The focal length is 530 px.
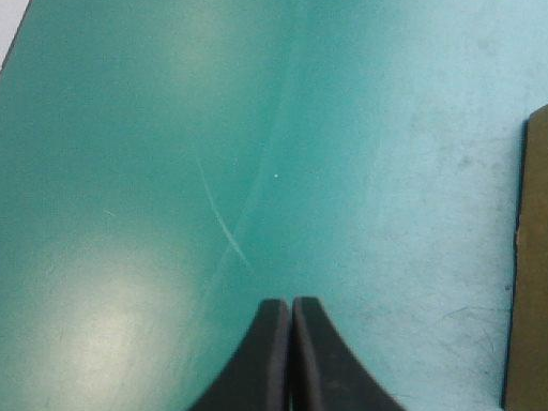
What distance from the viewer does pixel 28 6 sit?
1.258 ft

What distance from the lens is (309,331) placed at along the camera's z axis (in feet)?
0.323

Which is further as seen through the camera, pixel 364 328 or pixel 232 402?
pixel 364 328

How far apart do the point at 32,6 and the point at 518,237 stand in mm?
361

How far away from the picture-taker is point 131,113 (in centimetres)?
35.6

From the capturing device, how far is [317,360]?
89 mm

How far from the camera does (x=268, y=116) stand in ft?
1.141

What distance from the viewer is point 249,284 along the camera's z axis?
0.323 m

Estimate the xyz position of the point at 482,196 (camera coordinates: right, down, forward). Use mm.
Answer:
(127, -6, 322)

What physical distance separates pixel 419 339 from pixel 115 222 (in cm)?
19.9

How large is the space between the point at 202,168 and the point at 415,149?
13.7 centimetres

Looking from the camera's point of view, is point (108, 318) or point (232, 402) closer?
point (232, 402)

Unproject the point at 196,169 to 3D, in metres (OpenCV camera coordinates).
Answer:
(-0.050, -0.023, 0.344)

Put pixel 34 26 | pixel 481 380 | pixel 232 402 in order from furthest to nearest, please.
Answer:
pixel 34 26, pixel 481 380, pixel 232 402

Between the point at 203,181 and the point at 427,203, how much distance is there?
0.142 meters

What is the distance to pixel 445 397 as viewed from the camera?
0.976 feet

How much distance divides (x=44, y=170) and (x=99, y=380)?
13.9 centimetres

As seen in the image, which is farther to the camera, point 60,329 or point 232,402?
point 60,329

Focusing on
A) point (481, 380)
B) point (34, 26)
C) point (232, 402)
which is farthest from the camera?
point (34, 26)

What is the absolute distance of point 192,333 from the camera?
31.9 cm

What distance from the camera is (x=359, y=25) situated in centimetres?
35.7

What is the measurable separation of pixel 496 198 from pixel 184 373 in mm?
214

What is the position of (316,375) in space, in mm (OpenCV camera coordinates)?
(7, 27, 84)
